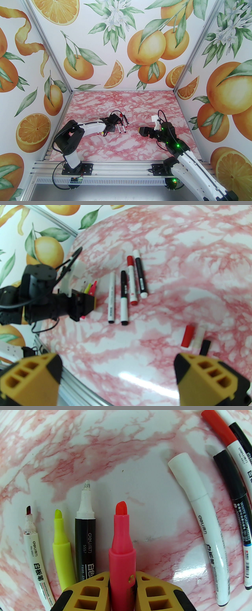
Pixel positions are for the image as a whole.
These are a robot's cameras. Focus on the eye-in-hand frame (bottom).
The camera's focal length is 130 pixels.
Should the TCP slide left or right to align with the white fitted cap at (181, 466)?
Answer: Right
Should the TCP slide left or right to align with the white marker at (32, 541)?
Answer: Left
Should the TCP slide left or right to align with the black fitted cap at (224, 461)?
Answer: Right
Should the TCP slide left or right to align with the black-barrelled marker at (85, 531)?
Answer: Left
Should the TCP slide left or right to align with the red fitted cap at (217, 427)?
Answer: Right
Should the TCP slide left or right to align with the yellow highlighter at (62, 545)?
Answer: Left
